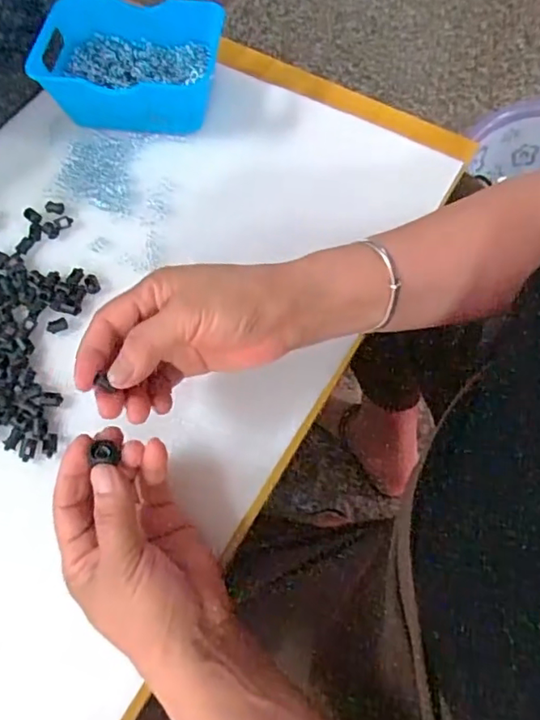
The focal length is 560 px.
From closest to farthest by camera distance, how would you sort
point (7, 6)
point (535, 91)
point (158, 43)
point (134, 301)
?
1. point (134, 301)
2. point (7, 6)
3. point (158, 43)
4. point (535, 91)

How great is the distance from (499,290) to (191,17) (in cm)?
34.0

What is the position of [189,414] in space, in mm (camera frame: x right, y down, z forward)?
(-54, 35, 381)

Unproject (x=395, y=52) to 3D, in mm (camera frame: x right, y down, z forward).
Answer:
(273, -668, 1141)

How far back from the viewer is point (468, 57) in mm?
1146

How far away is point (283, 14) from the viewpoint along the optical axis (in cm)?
118.3

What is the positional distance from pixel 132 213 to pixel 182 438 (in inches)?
7.54

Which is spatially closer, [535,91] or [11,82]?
[11,82]

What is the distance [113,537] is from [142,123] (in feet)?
1.096

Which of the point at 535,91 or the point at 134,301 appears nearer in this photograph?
the point at 134,301

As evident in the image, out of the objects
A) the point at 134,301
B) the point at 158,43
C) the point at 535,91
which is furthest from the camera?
the point at 535,91

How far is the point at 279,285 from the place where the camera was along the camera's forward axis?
1.017 feet

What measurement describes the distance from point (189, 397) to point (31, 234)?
7.54 inches

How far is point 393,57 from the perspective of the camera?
3.717 ft

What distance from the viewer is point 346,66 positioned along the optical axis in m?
1.126

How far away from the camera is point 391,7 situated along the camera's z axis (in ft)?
3.789

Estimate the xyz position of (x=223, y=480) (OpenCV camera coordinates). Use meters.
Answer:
(-0.031, 0.076, 0.371)

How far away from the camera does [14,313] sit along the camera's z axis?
1.337 feet

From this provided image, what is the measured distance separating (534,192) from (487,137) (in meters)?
0.444

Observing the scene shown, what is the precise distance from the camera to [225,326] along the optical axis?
0.299 meters

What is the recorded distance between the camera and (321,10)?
117.1 cm

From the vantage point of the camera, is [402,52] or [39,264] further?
[402,52]

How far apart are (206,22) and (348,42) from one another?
2.719 ft
